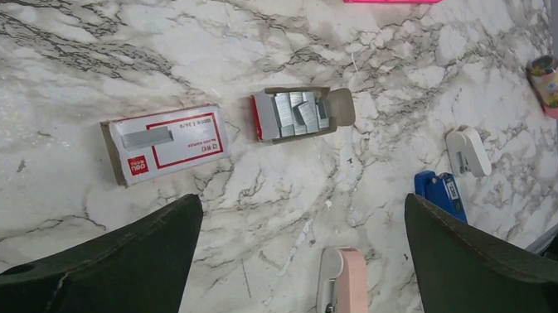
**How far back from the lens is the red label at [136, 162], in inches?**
8.1 inches.

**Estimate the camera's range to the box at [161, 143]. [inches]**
8.4 inches.

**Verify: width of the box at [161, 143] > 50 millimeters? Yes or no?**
No.

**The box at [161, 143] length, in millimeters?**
69 millimeters.

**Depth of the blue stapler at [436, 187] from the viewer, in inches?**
15.4 inches.

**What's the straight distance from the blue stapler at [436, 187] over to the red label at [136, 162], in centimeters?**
30.0 centimeters.

